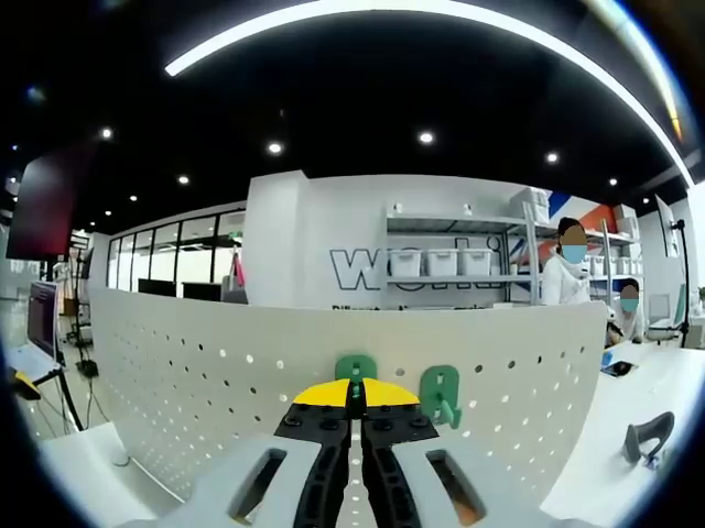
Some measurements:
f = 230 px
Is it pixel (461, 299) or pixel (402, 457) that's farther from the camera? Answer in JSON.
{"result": "pixel (461, 299)"}
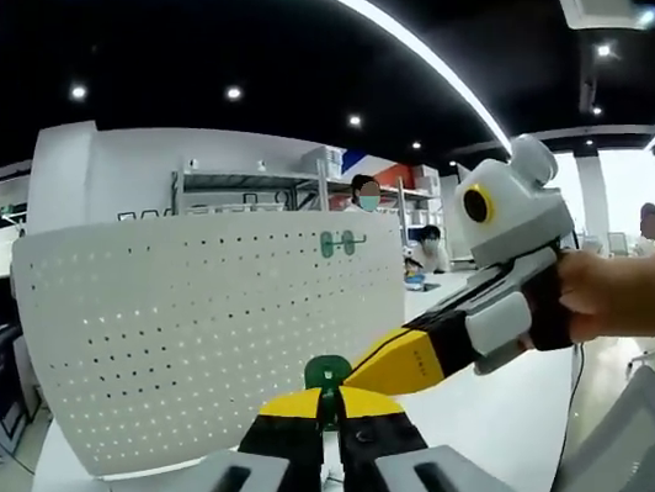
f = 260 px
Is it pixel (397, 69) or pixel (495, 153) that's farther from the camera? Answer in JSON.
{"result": "pixel (495, 153)"}
